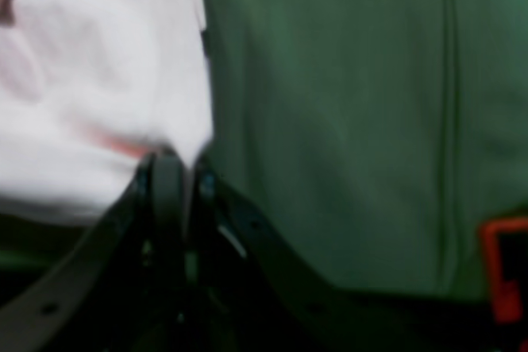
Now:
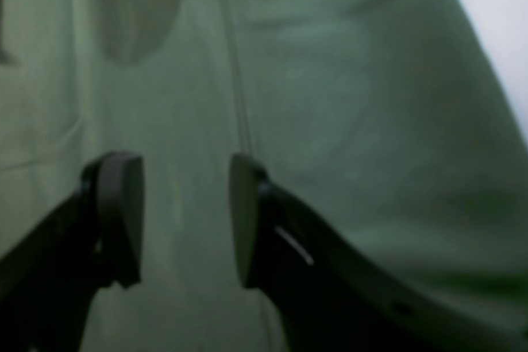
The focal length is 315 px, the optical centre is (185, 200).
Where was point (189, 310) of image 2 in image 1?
[351, 217]
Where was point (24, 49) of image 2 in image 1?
out of view
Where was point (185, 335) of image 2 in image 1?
[342, 240]
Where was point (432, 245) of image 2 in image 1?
out of view
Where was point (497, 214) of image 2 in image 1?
out of view
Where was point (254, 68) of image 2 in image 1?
out of view
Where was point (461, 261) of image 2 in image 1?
out of view
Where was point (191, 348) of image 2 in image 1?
[345, 253]
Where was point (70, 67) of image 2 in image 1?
out of view
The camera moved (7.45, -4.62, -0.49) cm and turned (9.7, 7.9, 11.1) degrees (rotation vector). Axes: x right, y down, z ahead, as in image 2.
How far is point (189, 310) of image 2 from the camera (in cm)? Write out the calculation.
In image 1: (351, 217)
Lens distortion: small
Corrected for the turn = (351, 217) rotated by (-9.7, -7.9, -11.1) degrees = (306, 241)
Parallax in x = 306 - 189 = 117 px
Pixels from centre = 306 - 185 = 121 px
Depth = (focal length * move right - pixels from centre * move ahead) / parallax = (315 * 7.45 - 121 * (-0.49)) / 117 = (2346.75 - (-59.29)) / 117 = 2406.04 / 117 = 20.6 cm
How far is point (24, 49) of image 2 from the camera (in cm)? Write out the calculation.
In image 1: out of view, so can't triangulate
Estimated depth ≈ 28.1 cm
